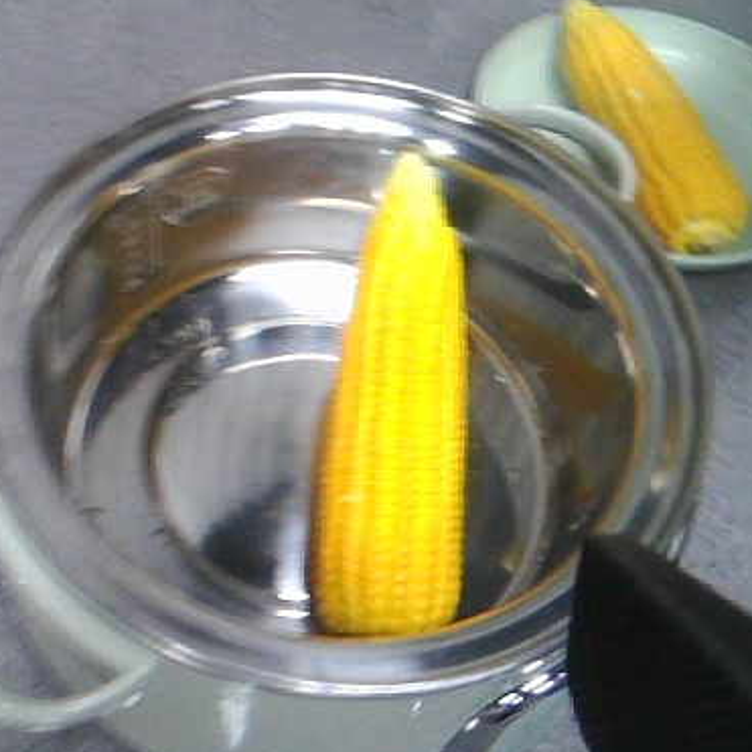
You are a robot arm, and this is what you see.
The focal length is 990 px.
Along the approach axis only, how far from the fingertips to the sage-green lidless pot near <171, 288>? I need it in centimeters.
29.8 centimeters.
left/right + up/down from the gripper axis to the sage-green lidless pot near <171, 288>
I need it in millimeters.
30 millimeters left, 53 millimeters down.
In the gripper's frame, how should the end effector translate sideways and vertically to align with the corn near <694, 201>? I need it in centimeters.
22.0 centimeters right, 3.5 centimeters down.
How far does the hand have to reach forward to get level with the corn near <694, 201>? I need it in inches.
14.9 inches.
